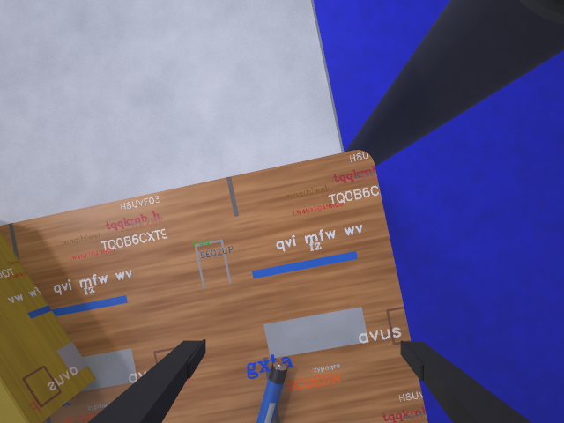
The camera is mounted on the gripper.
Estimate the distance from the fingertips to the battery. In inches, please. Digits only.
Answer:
4.3
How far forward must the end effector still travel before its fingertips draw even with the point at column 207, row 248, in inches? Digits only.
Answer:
3.9
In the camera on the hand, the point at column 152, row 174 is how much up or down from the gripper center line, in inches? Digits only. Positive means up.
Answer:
+2.9
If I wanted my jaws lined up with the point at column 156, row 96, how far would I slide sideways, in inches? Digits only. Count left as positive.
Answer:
+3.8
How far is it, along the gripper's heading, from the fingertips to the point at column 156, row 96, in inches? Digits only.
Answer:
3.9
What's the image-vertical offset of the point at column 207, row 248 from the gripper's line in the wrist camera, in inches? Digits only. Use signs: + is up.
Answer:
+0.9
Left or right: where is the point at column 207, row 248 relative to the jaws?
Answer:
left
